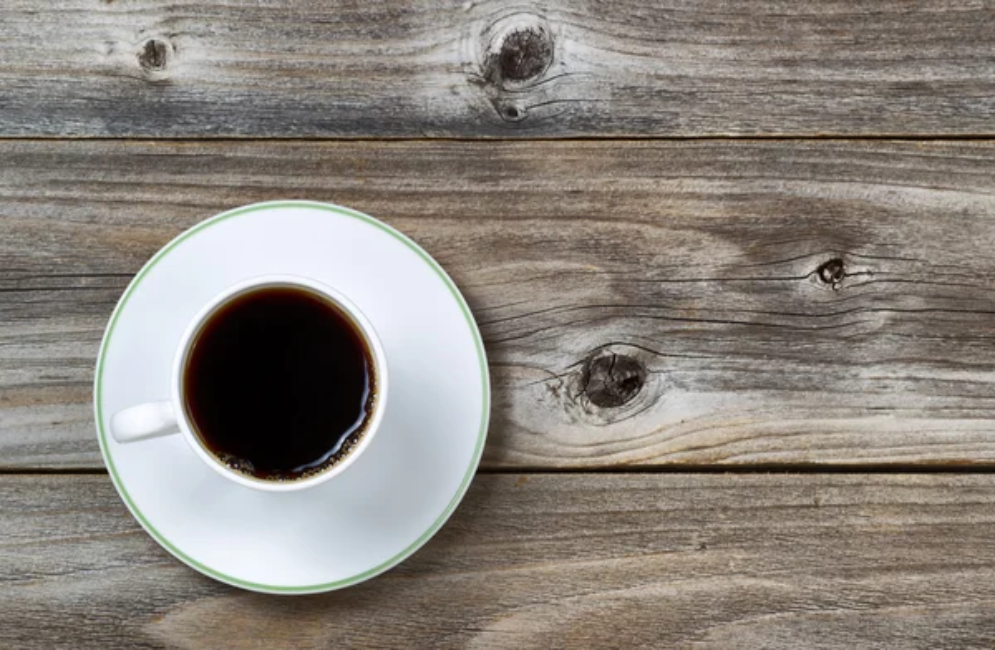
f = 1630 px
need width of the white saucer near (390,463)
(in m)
Around 0.153 m.
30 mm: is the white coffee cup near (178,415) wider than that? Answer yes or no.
Yes.
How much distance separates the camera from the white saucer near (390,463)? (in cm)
Around 64.1 cm.
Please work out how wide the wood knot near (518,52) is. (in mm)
Around 29 mm.
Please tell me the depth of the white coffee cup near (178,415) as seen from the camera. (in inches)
Around 23.3 in.
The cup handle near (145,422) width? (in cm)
Around 1.2 cm.
